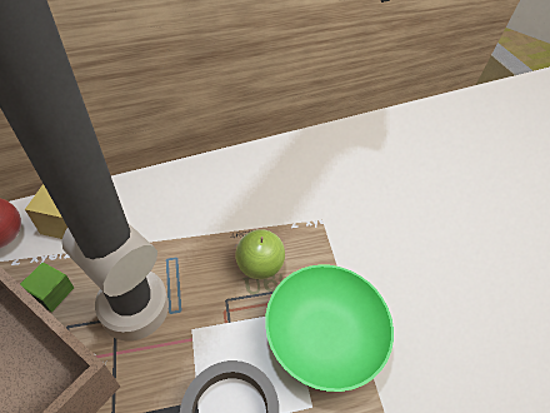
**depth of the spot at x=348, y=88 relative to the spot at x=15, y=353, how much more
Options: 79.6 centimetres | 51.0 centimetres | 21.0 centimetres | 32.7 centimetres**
51.0 centimetres

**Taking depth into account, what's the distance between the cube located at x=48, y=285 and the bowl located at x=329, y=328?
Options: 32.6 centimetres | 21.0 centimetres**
32.6 centimetres

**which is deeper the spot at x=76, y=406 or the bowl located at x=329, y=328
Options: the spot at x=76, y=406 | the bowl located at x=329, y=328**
the bowl located at x=329, y=328

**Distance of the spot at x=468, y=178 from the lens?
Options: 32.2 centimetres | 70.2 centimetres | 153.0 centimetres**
70.2 centimetres

